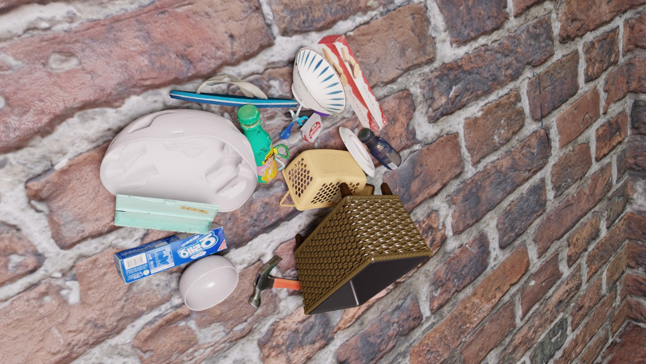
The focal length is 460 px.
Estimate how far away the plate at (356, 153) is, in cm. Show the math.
Edge pixels: (339, 126), (374, 175)
Actual span across the view ≈ 15.5 cm
Span in the image = √((374 − 339)² + (175 − 126)²) = 60 px
Distance = focal length × actual span ÷ span in the image = 460 × 15.5 ÷ 60 = 118.8 cm
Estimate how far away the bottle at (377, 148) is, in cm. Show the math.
Edge pixels: (360, 130), (399, 166)
Actual span across the view ≈ 14.9 cm
Span in the image = √((399 − 360)² + (166 − 130)²) = 53 px
Distance = focal length × actual span ÷ span in the image = 460 × 14.9 ÷ 53 = 129.3 cm
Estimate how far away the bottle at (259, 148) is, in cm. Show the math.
Edge pixels: (246, 104), (271, 180)
Actual span across the view ≈ 17.4 cm
Span in the image = √((271 − 246)² + (180 − 104)²) = 80 px
Distance = focal length × actual span ÷ span in the image = 460 × 17.4 ÷ 80 = 100.0 cm
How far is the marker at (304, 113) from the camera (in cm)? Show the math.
Edge pixels: (285, 115), (328, 114)
Actual span across the view ≈ 10.8 cm
Span in the image = √((328 − 285)² + (115 − 114)²) = 43 px
Distance = focal length × actual span ÷ span in the image = 460 × 10.8 ÷ 43 = 115.5 cm
